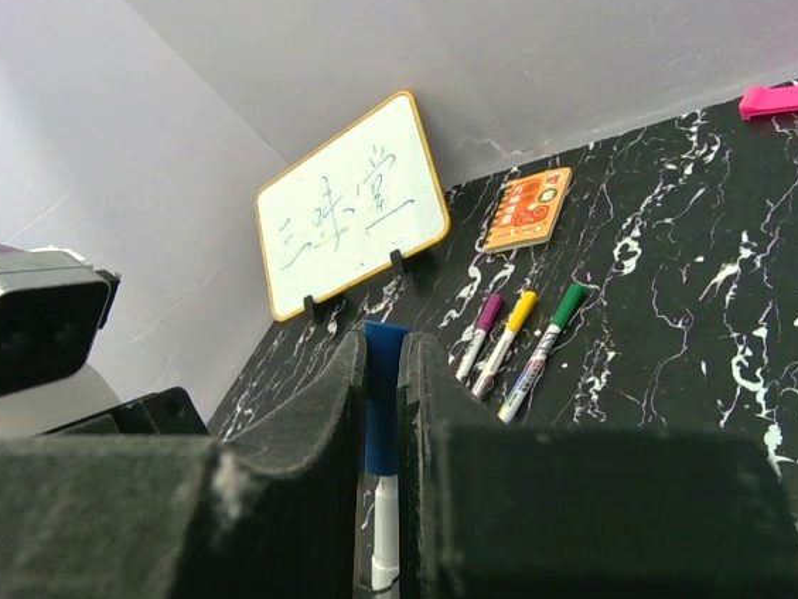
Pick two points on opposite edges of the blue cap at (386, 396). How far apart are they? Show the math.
True span ≈ 4.0 cm
Edges: (386, 324), (386, 475)
Span in the image = 475 − 324 = 151 px
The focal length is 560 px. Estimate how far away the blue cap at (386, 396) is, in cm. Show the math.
Distance = focal length × true span / span in the image = 560 × 4.0 / 151 = 14.8 cm
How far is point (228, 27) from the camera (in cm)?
74.7
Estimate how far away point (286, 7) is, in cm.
68.2
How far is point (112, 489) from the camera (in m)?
0.03
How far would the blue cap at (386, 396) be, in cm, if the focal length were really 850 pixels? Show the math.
Distance = focal length × true span / span in the image = 850 × 4.0 / 151 = 22.5 cm
